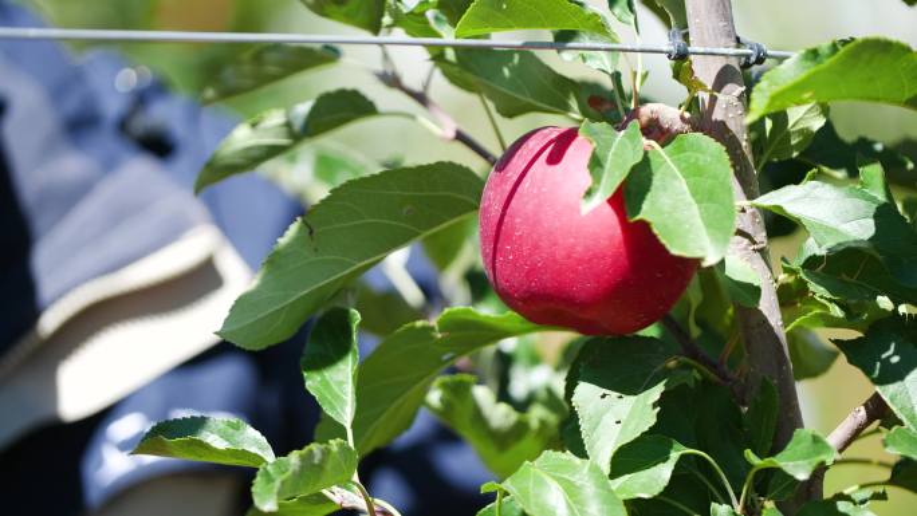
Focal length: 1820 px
[INFO] the green leaf near [346, 245] size along longest axis: 4.1 in
[INFO] the green leaf near [346, 245] depth (from camera): 25.7 in
[INFO] lens-to-red apple near [571, 243] distance: 22.5 in
[INFO] width across the red apple near [571, 243]: 2.8 in
[INFO] direct distance the red apple near [571, 243]–the green leaf near [346, 245]: 4.3 in
